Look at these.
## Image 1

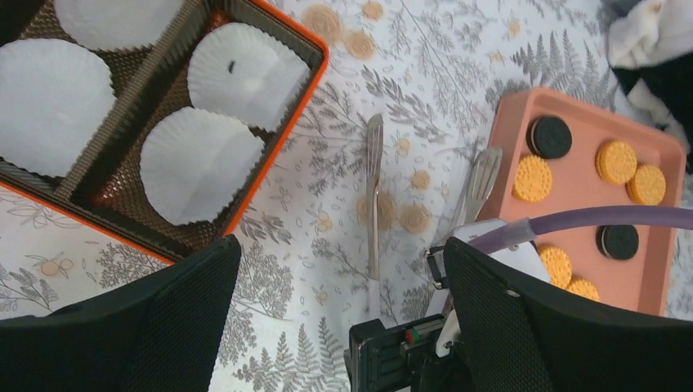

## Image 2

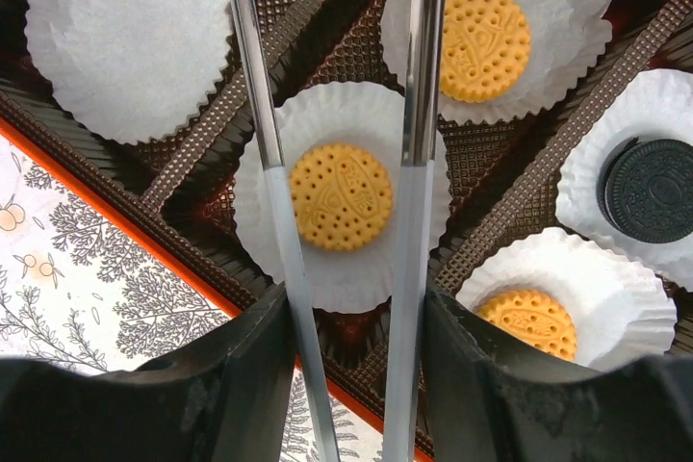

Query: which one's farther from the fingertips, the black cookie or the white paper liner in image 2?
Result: The white paper liner.
